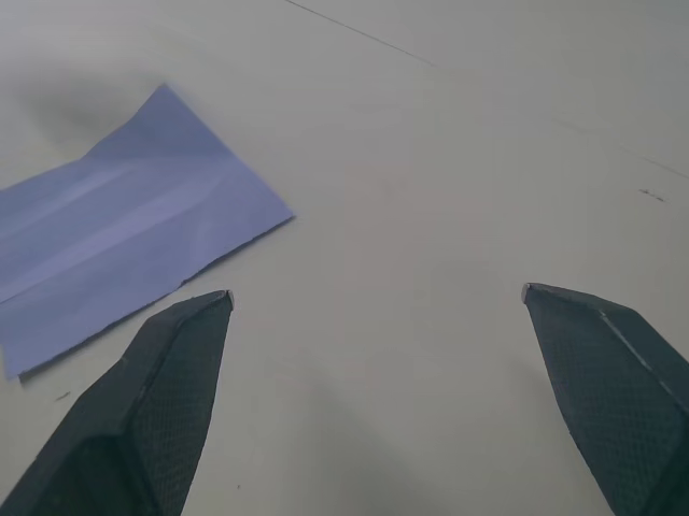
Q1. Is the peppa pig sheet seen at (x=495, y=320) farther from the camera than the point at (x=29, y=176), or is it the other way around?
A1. No peppa pig sheet in this image.

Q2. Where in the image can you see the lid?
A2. Not in the image.

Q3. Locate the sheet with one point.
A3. (x=120, y=246)

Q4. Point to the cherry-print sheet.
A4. Not in this picture.

